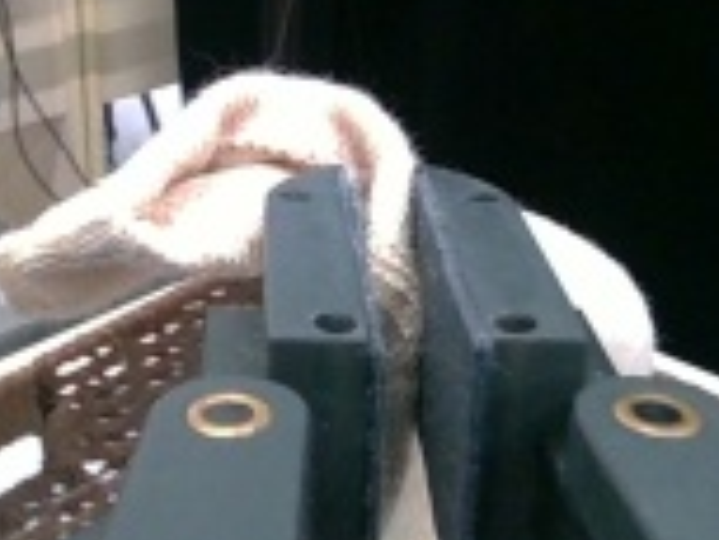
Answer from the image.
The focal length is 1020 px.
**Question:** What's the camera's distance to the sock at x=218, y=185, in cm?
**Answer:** About 11.5 centimeters

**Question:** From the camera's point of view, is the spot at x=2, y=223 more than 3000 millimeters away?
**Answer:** No

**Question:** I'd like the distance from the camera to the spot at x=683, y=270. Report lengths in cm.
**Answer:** About 147.8 centimeters

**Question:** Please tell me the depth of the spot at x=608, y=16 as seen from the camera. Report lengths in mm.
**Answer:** About 1421 millimeters

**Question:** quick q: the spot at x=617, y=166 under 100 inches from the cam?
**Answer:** Yes

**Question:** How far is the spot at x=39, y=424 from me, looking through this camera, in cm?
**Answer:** About 38.6 centimeters

